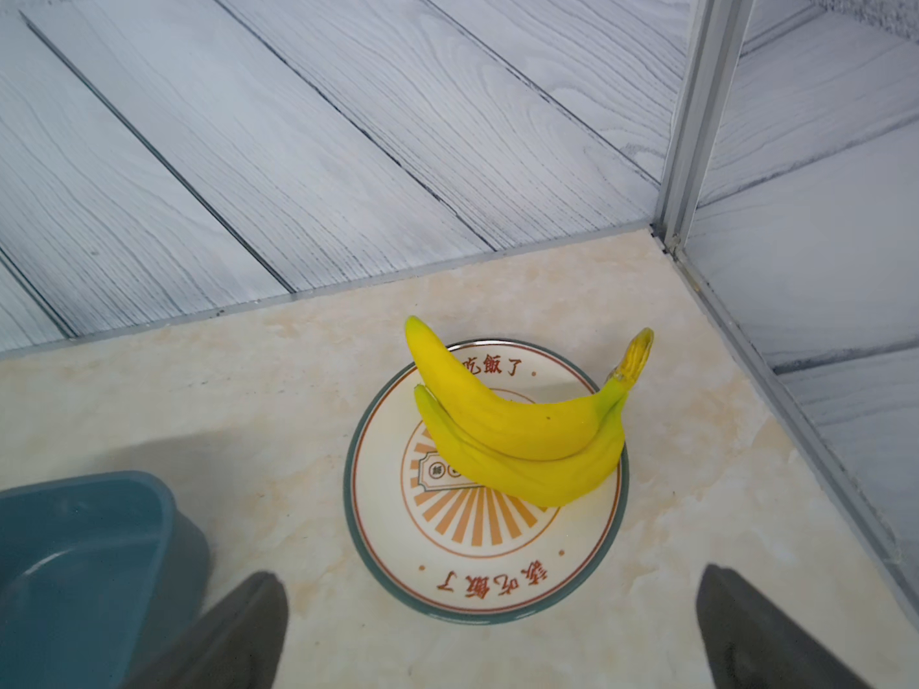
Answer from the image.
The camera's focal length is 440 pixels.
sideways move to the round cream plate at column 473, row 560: left: 0.6 inches
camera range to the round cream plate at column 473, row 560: 10.9 inches
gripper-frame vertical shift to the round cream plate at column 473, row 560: down: 6.3 inches
